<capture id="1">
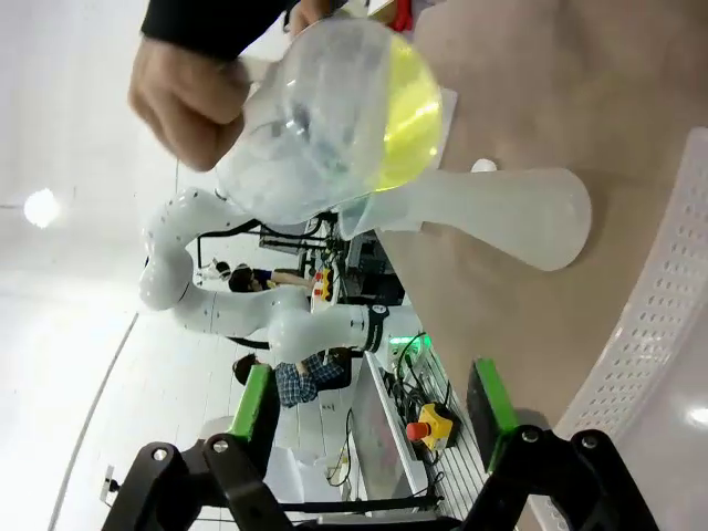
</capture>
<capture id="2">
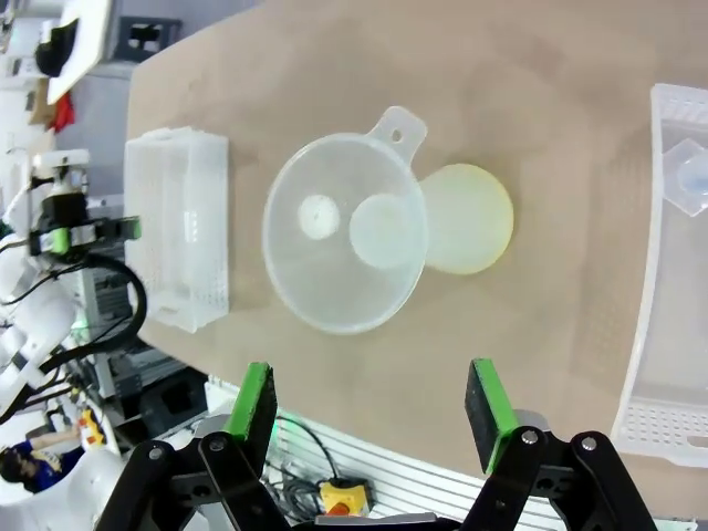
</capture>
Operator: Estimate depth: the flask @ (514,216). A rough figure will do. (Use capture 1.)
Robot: 33 cm.
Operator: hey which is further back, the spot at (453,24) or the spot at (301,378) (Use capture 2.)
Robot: The spot at (301,378).
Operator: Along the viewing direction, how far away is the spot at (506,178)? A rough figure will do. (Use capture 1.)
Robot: 33 cm.
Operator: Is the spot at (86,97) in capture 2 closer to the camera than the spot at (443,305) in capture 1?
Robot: No.
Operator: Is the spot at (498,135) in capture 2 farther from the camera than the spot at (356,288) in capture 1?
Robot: No.
